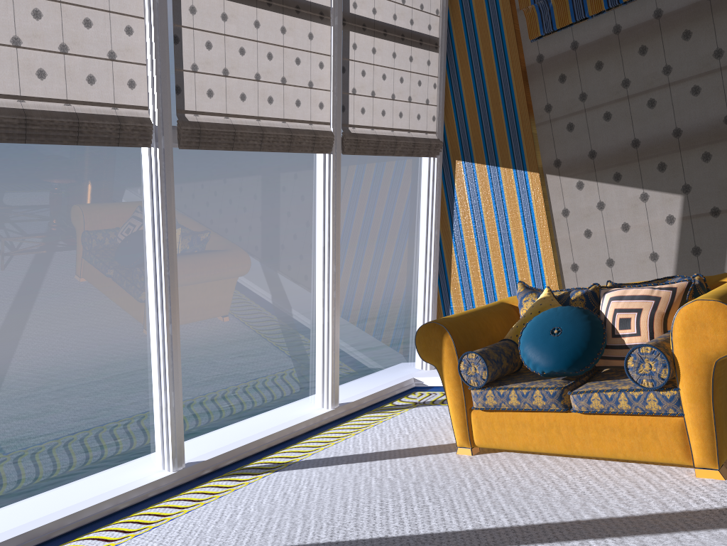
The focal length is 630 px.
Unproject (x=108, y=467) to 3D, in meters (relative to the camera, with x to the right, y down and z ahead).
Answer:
(-10.45, 7.29, 24.49)

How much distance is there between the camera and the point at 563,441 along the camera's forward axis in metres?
3.33

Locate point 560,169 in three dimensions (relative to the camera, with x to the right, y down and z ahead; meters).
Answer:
(1.57, -0.94, 5.37)

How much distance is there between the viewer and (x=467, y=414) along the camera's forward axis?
3.73 m

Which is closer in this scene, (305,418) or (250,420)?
(305,418)

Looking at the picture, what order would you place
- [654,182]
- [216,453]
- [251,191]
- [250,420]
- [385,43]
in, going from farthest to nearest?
[251,191]
[250,420]
[385,43]
[654,182]
[216,453]

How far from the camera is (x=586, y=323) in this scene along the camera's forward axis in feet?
11.1

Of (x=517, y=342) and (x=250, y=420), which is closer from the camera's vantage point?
(x=517, y=342)

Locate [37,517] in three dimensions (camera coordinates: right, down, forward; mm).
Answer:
(-3497, 2447, 6497)

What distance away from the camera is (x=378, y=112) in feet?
17.5

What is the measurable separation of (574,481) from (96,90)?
329 cm

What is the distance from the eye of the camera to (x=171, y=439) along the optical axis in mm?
4177

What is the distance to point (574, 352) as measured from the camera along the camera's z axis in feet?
10.8

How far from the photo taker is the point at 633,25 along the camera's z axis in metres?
4.85

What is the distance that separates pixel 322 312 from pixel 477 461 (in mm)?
2057

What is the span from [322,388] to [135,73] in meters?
2.87

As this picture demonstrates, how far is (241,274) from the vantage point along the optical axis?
90.5 feet

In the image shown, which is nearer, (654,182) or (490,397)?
(490,397)

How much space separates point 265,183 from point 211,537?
26157 mm

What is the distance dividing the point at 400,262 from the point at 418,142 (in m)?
25.6

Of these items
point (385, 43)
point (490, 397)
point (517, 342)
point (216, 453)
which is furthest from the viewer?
point (385, 43)

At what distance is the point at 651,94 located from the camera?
4.83m

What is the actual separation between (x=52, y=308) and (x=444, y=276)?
21.1m
